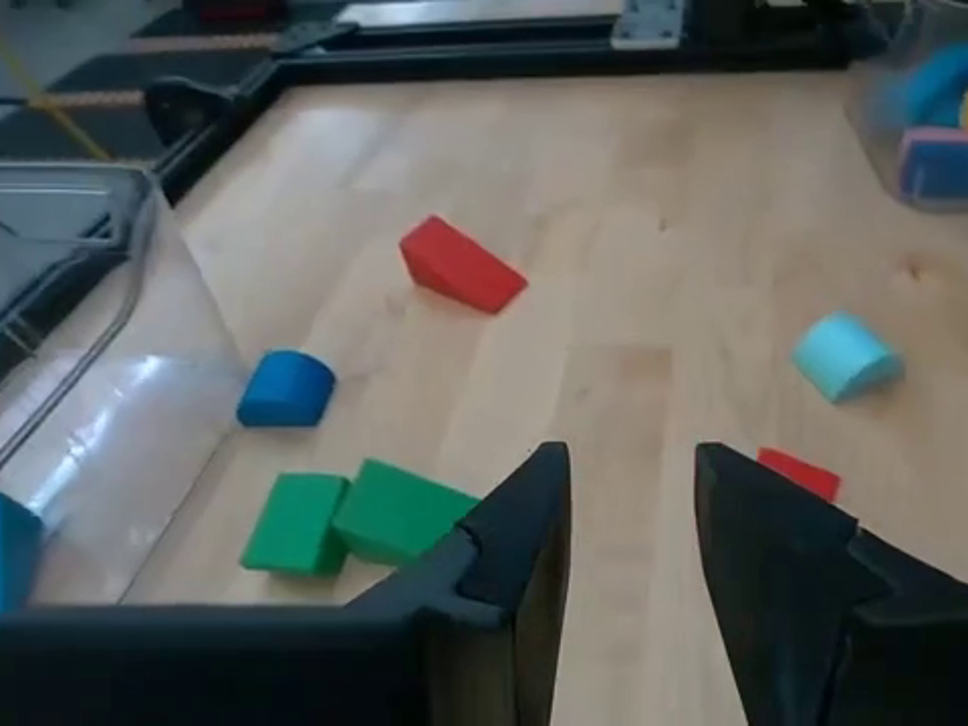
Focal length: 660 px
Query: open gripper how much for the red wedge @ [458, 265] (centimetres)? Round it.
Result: Around 3cm.
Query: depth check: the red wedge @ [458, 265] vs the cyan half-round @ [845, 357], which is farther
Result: The red wedge.
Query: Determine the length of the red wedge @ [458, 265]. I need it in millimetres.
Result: Around 65mm.
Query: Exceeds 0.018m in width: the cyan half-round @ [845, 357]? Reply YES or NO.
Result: YES.
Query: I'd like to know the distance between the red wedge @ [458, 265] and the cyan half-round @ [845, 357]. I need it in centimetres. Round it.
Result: Around 19cm.
